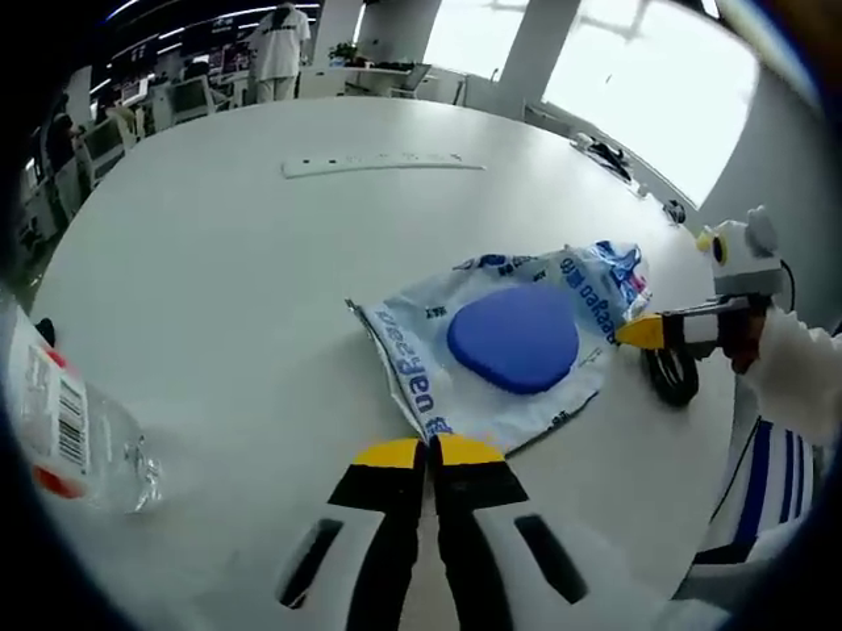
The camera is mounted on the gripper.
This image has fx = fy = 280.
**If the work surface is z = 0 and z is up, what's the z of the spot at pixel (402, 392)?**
1.7 cm.

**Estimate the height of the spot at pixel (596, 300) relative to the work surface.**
1.9 cm.

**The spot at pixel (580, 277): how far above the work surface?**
2.1 cm.

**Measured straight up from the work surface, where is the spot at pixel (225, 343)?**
0.0 cm.

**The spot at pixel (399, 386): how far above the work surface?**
1.7 cm.

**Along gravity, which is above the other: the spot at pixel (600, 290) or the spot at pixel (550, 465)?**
The spot at pixel (600, 290).

